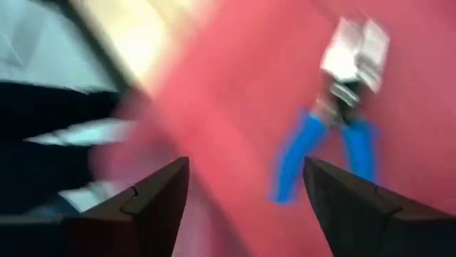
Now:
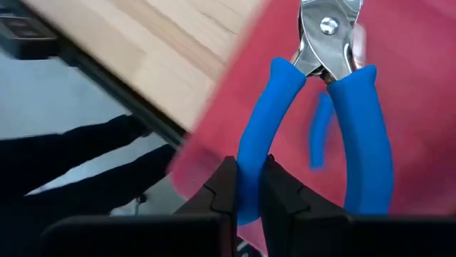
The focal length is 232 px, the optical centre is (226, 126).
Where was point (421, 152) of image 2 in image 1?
hidden
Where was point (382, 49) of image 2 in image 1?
[406, 72]
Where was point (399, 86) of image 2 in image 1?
[417, 130]
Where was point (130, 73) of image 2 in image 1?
[109, 34]
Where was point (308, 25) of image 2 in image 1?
moved
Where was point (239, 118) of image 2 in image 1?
[209, 116]
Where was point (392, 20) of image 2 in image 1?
[433, 33]
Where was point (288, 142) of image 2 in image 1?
[257, 161]
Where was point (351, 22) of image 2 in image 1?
moved
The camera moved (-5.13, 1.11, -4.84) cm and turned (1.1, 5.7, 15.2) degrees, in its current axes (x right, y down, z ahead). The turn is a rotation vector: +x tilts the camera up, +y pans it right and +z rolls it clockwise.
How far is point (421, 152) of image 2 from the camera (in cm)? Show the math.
In image 1: hidden, so can't triangulate
Depth by eye ~ 20.8 cm
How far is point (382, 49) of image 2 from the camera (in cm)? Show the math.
In image 1: (406, 72)
Lens distortion: small
Corrected for the turn = (406, 72) rotated by (-1.1, -5.7, -15.2) degrees = (353, 41)
Disparity in x = 353 - 382 = -29 px
Pixels from centre = 353 - 226 = 127 px
Depth = (focal length * move right - pixels from centre * move ahead) / disparity = (232 * (-5.13) - 127 * (-4.84)) / (-29) = (-1190.16 - (-614.68)) / (-29) = -575.48 / (-29) = 19.8 cm
